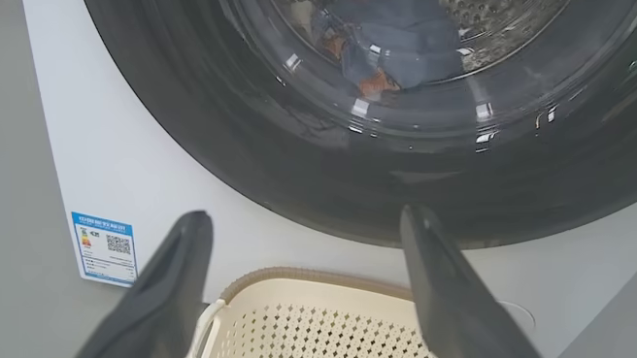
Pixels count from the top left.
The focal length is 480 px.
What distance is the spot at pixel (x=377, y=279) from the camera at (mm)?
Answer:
Around 507 mm
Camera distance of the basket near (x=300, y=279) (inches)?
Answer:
Around 19 in
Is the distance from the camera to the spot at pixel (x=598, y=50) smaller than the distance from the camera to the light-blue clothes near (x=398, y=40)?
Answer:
Yes
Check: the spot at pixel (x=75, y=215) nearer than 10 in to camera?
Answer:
No
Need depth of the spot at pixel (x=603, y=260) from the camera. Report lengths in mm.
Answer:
Around 464 mm
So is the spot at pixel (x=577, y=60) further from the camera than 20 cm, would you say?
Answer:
Yes
